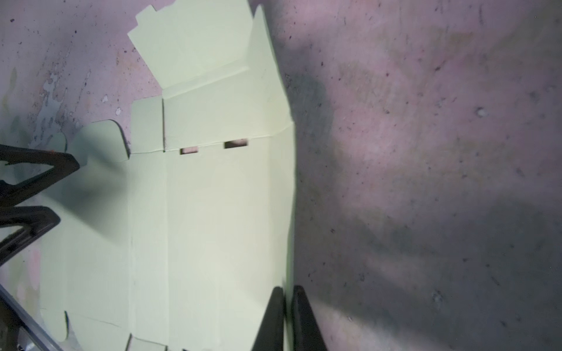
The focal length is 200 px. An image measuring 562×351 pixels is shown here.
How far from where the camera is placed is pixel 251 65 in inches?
5.19

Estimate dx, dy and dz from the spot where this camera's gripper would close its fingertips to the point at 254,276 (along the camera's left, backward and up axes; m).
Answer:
(0.019, -0.035, -0.006)

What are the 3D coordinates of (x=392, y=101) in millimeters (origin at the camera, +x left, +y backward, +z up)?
(-59, -109, 43)

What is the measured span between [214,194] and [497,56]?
0.17 meters

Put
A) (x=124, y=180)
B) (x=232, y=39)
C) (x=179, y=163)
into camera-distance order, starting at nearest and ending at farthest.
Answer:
(x=232, y=39)
(x=179, y=163)
(x=124, y=180)

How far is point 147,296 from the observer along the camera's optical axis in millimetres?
161

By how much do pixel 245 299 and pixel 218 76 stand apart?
14.4cm

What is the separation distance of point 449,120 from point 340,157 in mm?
56

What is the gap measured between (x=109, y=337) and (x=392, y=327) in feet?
0.77

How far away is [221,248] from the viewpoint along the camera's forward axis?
5.41 inches

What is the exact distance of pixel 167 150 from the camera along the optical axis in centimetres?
15.7

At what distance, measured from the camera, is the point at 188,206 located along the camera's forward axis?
0.15 m

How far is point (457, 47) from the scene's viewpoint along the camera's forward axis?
100mm

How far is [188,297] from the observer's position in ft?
0.48

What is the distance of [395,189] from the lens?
109 millimetres

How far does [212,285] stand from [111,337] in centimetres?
12.6

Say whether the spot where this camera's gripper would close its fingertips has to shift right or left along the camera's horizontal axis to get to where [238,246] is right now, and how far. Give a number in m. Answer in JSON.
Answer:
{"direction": "left", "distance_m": 0.031}

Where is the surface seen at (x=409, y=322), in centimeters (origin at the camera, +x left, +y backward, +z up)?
(-6.7, -10.6, -7.0)

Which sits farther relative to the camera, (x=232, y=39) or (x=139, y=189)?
(x=139, y=189)

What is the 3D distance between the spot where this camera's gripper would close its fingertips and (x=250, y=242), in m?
0.04

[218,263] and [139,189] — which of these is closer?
[218,263]

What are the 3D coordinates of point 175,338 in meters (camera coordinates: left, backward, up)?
(0.084, -0.151, -0.110)

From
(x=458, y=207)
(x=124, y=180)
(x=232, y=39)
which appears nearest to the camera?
(x=458, y=207)

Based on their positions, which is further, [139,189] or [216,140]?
[139,189]

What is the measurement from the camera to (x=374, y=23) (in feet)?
0.37

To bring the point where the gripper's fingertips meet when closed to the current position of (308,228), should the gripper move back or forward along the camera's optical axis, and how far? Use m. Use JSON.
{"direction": "forward", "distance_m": 0.030}

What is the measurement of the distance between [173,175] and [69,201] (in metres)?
0.14
